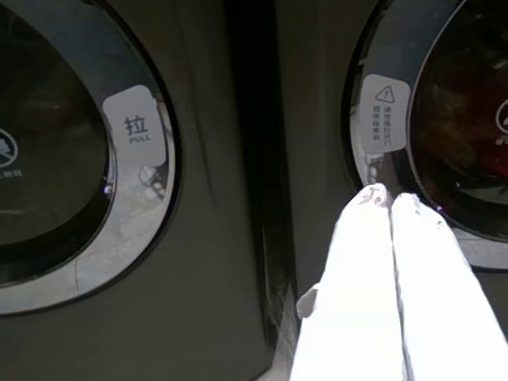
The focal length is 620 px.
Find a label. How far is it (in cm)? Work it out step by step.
Position in the image: (130, 107)
Edges: (113, 135), (161, 121)
Apparent size = √((161 − 113)² + (135 − 121)²) = 50 px
True size ≈ 5.4 cm
Distance from the camera = focal length × true size ÷ apparent size = 620 × 5.4 ÷ 50 = 67.0 cm
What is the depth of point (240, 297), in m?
0.930
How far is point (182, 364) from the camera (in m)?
1.018
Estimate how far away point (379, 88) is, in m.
0.660
